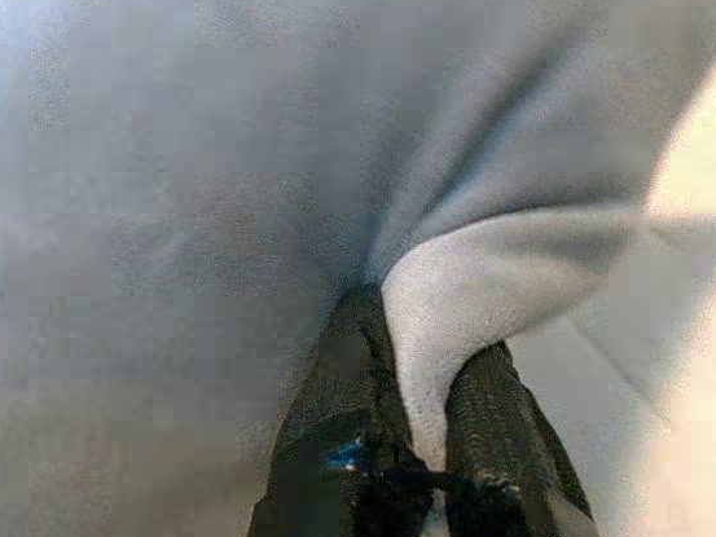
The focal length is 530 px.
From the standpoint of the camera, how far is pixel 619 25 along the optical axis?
0.289 ft

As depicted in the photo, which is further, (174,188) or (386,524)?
(174,188)

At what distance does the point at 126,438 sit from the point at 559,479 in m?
0.061

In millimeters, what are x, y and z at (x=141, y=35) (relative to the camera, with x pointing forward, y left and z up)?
(84, 34, 37)

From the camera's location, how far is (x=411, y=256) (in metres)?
0.087

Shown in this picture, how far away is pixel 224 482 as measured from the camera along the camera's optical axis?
85 millimetres

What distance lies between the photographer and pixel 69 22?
0.084 meters

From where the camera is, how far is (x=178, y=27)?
0.083 meters

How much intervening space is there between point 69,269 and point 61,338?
1.0 centimetres

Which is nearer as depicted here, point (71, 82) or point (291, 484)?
point (291, 484)

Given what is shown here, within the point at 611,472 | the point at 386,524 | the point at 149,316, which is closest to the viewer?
the point at 386,524

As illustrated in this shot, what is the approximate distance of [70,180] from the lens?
0.266ft

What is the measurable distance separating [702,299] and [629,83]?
27.6cm

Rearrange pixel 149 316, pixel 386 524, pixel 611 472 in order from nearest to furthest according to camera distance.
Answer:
pixel 386 524 → pixel 149 316 → pixel 611 472

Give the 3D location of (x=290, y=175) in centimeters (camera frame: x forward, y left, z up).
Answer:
(8.7, 1.1, 1.5)

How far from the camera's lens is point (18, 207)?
0.079m

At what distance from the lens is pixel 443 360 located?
0.229 feet

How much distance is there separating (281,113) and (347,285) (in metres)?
0.031

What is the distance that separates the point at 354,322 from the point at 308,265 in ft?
0.055

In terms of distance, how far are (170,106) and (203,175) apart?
0.012m

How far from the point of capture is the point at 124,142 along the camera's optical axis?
3.26 inches

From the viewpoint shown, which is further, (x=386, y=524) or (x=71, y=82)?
(x=71, y=82)

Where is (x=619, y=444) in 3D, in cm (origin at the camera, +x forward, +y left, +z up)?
(27.3, -13.6, -9.2)
